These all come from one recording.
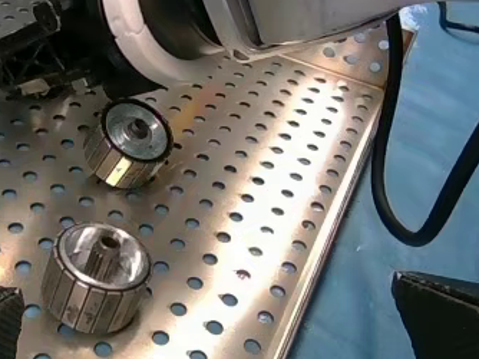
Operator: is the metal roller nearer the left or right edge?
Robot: Left
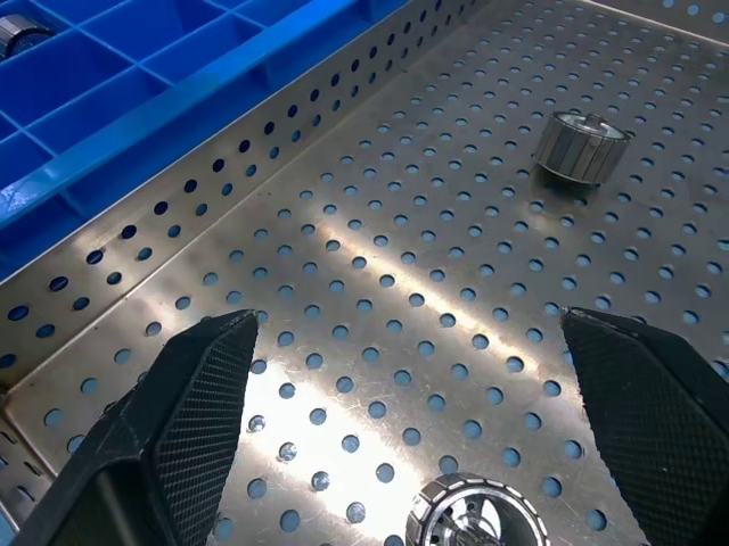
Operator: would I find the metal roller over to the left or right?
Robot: Right
